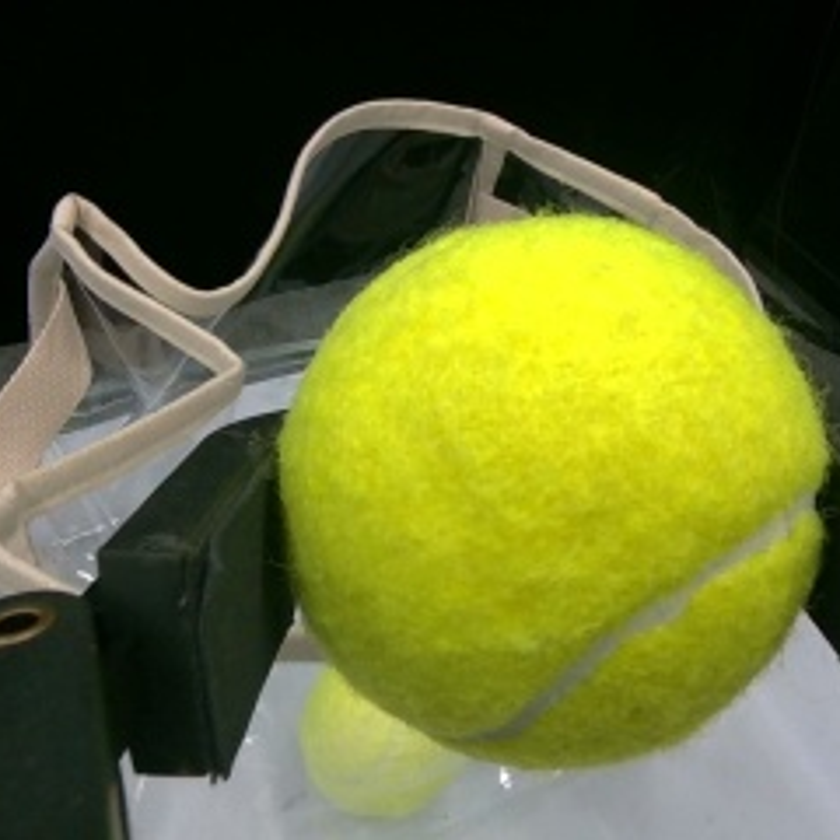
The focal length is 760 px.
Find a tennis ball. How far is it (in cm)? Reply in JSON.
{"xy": [554, 446], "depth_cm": 7.0}
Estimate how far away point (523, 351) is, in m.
0.07
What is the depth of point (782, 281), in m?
1.71
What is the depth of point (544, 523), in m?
0.07
